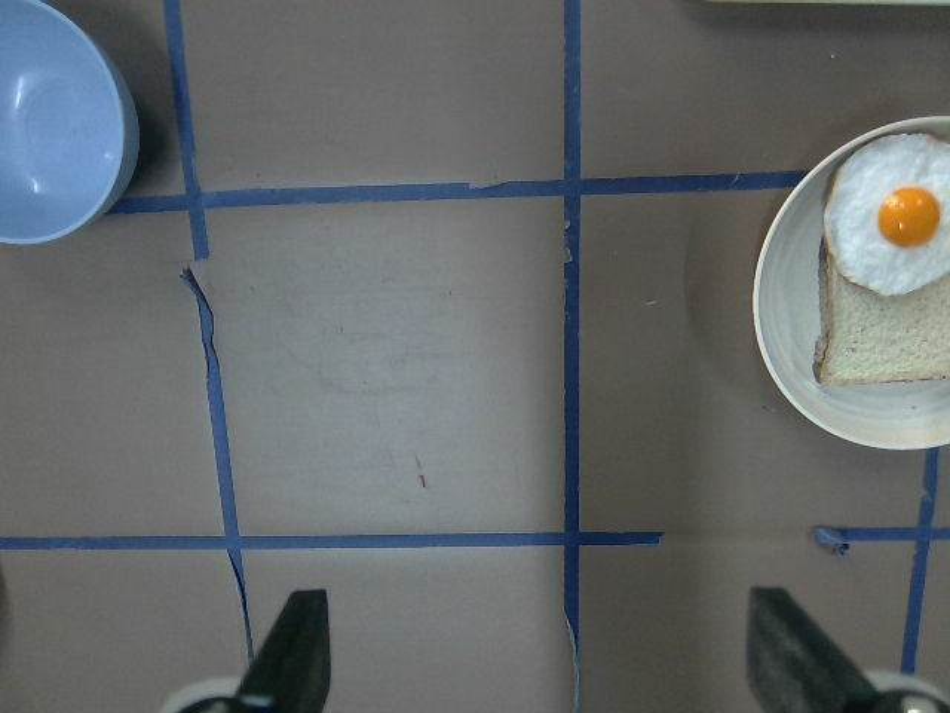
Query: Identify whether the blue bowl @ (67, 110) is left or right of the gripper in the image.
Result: Left
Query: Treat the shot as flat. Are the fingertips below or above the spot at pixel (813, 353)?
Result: Below
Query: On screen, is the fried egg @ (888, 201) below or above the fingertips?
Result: Above
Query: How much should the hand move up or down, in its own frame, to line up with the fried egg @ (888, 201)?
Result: Up: 12.3 cm
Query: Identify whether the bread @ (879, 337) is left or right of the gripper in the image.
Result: Right
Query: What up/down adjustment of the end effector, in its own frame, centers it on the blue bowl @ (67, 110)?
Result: Up: 18.5 cm
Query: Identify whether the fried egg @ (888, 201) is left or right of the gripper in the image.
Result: Right
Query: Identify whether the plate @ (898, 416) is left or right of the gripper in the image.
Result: Right
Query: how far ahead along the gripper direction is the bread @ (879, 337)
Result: 27.2 cm
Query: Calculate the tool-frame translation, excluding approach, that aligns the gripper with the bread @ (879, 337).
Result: Right: 23.7 cm and up: 4.2 cm
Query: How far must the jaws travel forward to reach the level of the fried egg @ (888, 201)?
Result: 25.1 cm
